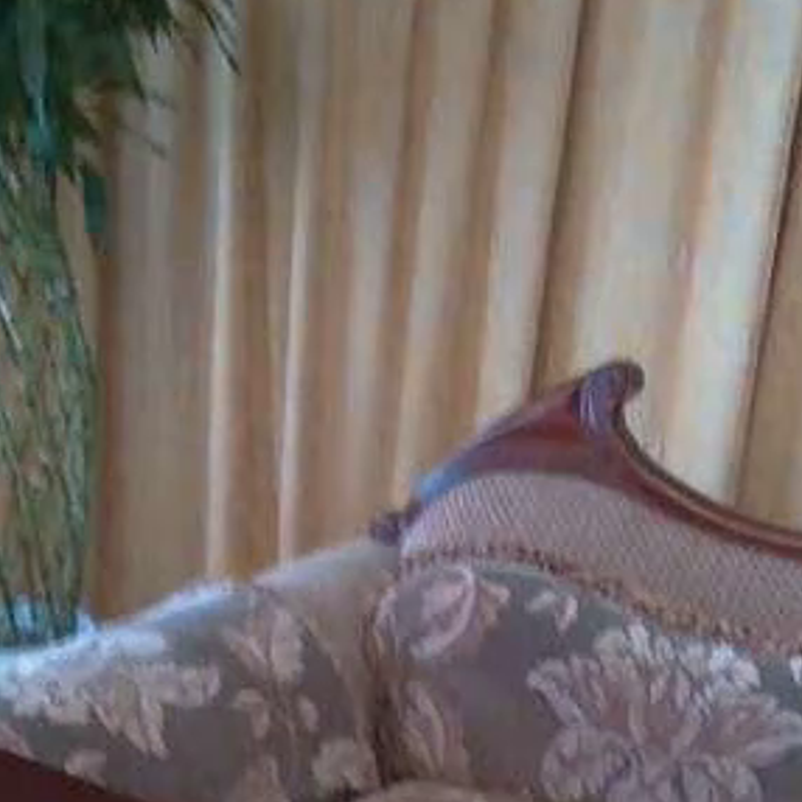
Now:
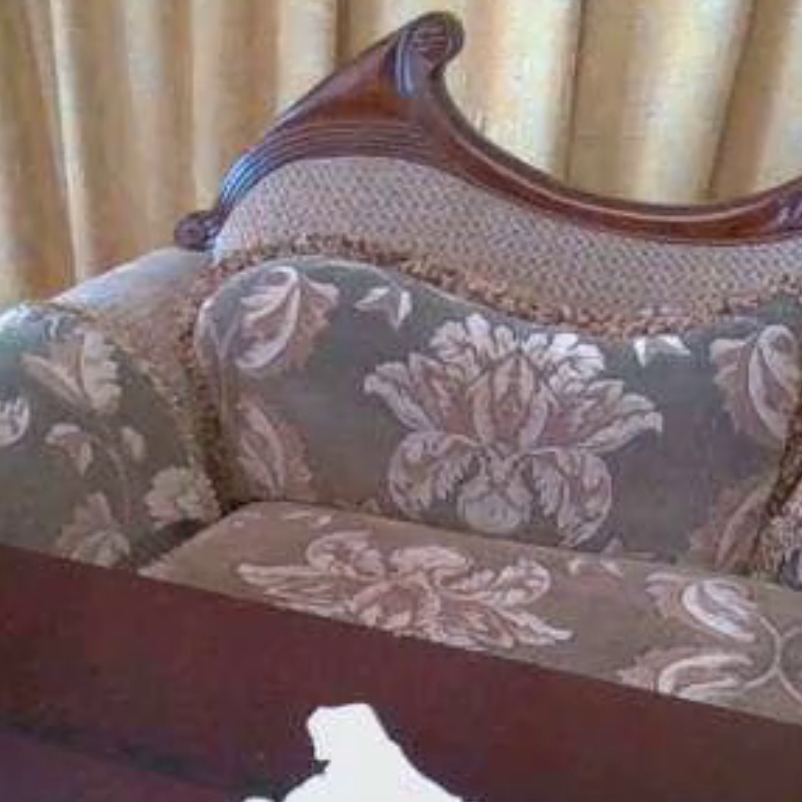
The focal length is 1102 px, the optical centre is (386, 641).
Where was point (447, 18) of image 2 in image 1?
[629, 366]
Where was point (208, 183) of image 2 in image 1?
[406, 487]
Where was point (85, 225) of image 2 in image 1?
[293, 513]
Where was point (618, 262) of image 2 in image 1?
[779, 585]
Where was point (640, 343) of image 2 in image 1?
[797, 663]
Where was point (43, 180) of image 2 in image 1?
[262, 473]
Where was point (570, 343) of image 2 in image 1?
[728, 658]
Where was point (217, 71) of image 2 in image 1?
[425, 393]
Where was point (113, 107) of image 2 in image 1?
[331, 417]
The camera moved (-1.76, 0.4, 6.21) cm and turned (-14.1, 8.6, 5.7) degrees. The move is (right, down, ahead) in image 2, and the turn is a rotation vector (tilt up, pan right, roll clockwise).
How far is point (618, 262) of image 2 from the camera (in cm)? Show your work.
Same point in image 1: (779, 585)
Lens distortion: small
With the camera's turn undone = (779, 585) rotated by (14.1, -8.6, -5.7) degrees = (593, 280)
Disparity in x = 593 - 618 = -25 px
Pixels from centre = 593 - 386 = 207 px
Depth = (focal length * move right - pixels from centre * move ahead) / disparity = (1102 * (-1.76) - 207 * 6.21) / (-25) = (-1939.52 - 1285.47) / (-25) = -3224.99 / (-25) = 129.0 cm
